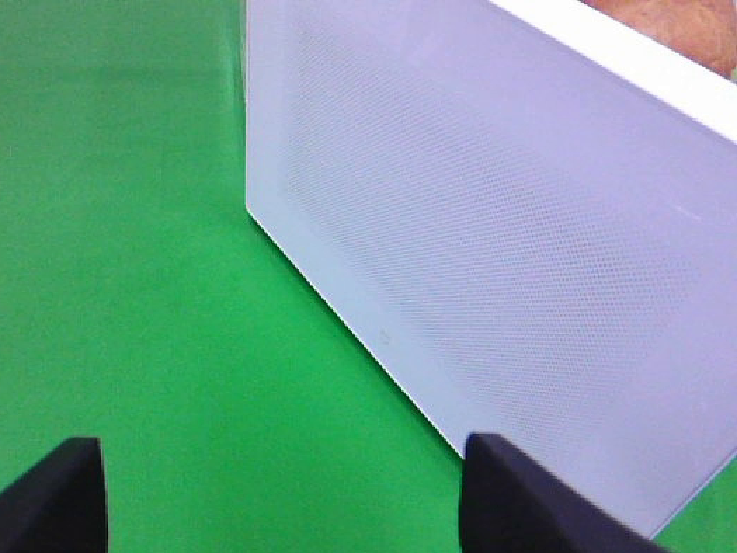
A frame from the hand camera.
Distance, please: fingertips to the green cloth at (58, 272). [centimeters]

Around 42.5 cm, I'd say.

